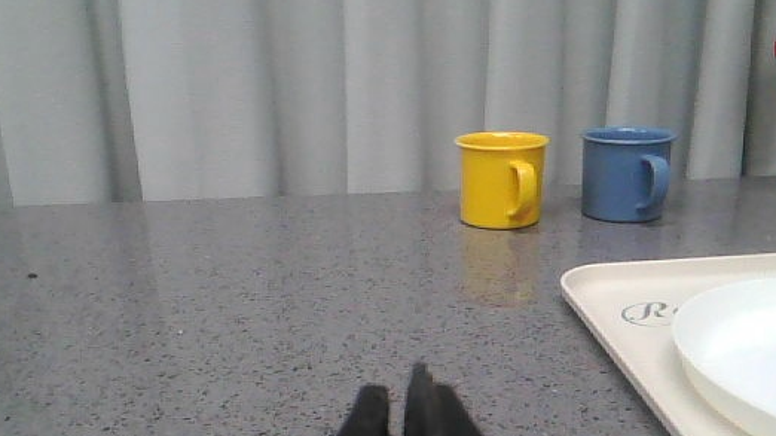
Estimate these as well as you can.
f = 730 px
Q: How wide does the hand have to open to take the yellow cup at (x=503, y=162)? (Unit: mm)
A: 67 millimetres.
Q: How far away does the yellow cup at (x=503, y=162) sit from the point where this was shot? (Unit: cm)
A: 56.9 centimetres.
